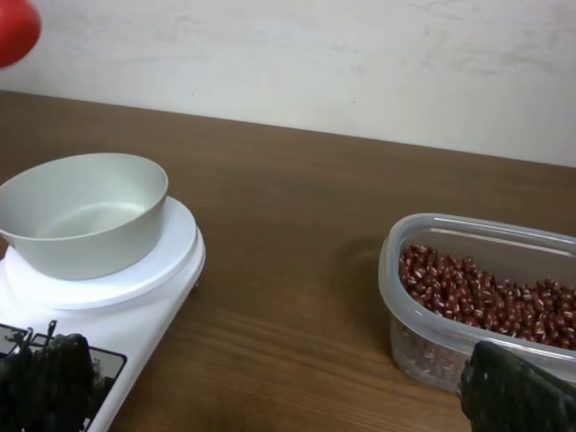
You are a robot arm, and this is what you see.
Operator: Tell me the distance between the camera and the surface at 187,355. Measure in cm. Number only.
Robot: 27.0
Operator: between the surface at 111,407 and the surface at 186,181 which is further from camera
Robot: surface at 186,181
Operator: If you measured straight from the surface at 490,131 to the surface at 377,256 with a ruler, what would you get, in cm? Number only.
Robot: 31.8
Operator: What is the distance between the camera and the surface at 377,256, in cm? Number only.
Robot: 37.1
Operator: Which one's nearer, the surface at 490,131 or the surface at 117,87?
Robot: surface at 490,131
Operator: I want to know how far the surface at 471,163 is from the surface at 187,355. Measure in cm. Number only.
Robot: 46.1
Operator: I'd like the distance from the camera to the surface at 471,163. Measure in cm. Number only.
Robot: 54.7
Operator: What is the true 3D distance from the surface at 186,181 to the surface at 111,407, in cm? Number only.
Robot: 29.2
